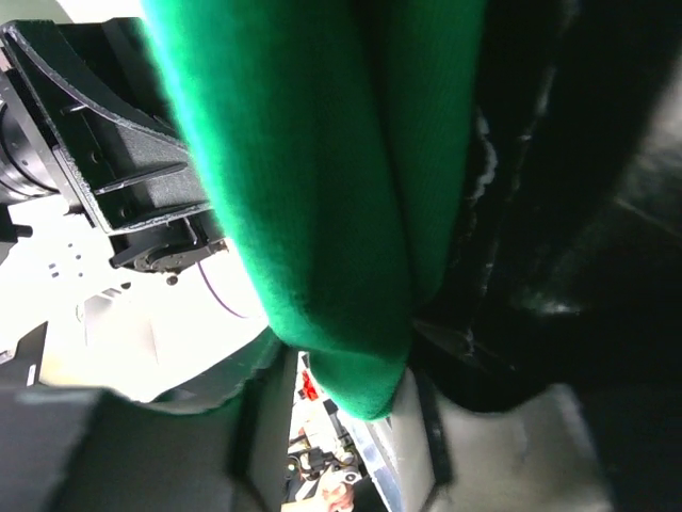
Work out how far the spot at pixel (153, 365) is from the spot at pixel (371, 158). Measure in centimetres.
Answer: Approximately 109.2 cm.
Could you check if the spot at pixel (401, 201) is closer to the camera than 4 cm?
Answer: no
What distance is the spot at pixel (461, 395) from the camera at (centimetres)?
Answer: 7.3 cm from the camera.
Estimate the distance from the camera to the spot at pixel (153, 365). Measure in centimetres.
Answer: 101.0 cm.
